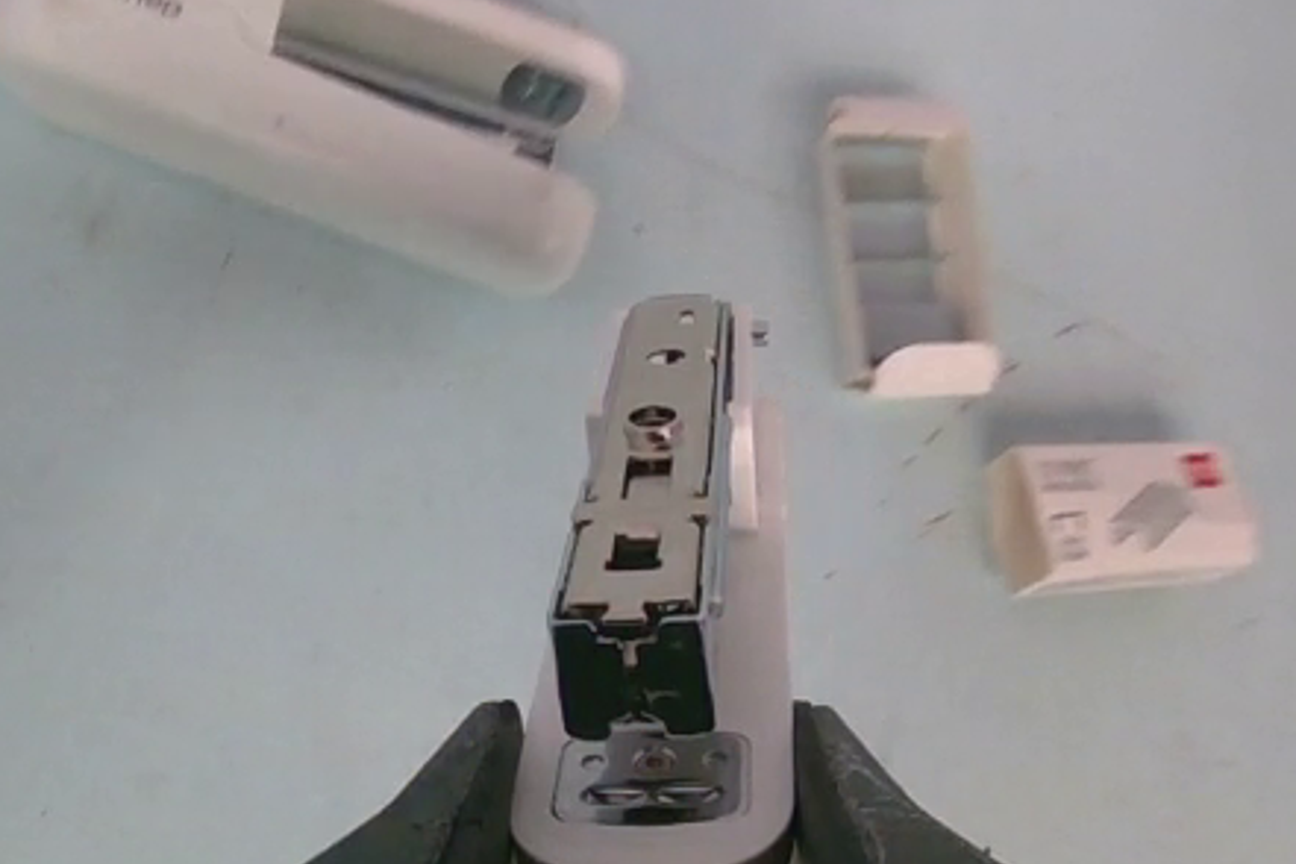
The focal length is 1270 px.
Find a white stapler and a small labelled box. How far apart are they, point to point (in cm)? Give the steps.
White stapler: at (321, 80), depth ~ 21.5 cm
Small labelled box: at (1118, 515), depth ~ 26.7 cm
Difference in the image plane ~ 17.0 cm
Depth difference = 26.7 - 21.5 = 5.2 cm
Straight-line distance = sqrt(difference in the image plane**2 + depth difference**2) = sqrt(17.0**2 + 5.2**2) = 17.8 cm
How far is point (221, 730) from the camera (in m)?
0.225
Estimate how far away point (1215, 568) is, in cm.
27.6
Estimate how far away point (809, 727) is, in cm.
13.4
